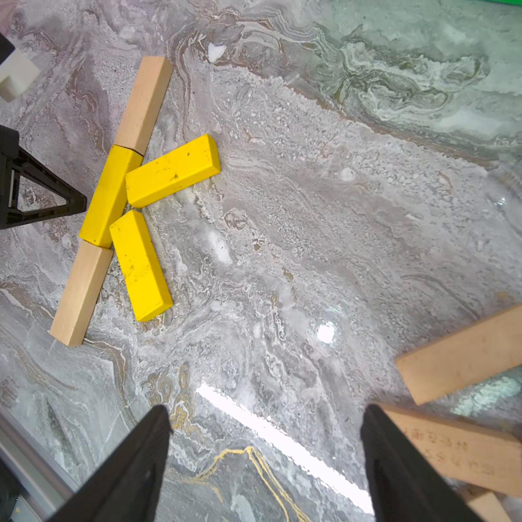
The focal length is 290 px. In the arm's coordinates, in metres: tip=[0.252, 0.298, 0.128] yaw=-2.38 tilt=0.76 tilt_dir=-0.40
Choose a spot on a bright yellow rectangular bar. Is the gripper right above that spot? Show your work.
Bright yellow rectangular bar: at (190, 164)
Spot straight below the gripper: (322, 373)
Offset right in the image ≈ -0.103 m
Offset up in the image ≈ 0.155 m
Image right, in the arm's axes = (cos(yaw), sin(yaw)) = (cos(-2.38), sin(-2.38)) = (-0.724, -0.690)
Image up, in the arm's axes = (-sin(yaw), cos(yaw)) = (0.690, -0.724)
Move = offset right × image right + offset up × image up = -0.103 × (-0.724, -0.690) + 0.155 × (0.690, -0.724) = (0.182, -0.041) m
Target = tip + move = (0.252, 0.298) + (0.182, -0.041) = (0.434, 0.257) m
Distance to move = √(0.182² + (-0.041)²) = 0.187 m
Lined up (within 0.02 m)? 0.187 ≥ 0.02, so no
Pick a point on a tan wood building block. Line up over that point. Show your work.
Tan wood building block: at (506, 339)
Spot straight below the gripper: (322, 373)
Offset right in the image ≈ 0.101 m
Offset up in the image ≈ 0.024 m
Image right, in the arm's axes = (cos(yaw), sin(yaw)) = (cos(-2.38), sin(-2.38)) = (-0.724, -0.690)
Image up, in the arm's axes = (-sin(yaw), cos(yaw)) = (0.690, -0.724)
Move = offset right × image right + offset up × image up = 0.101 × (-0.724, -0.690) + 0.024 × (0.690, -0.724) = (-0.057, -0.087) m
Target = tip + move = (0.252, 0.298) + (-0.057, -0.087) = (0.195, 0.211) m
Distance to move = √((-0.057)² + (-0.087)²) = 0.104 m
Lined up before moving (within 0.02 m)? 0.104 ≥ 0.02, so no
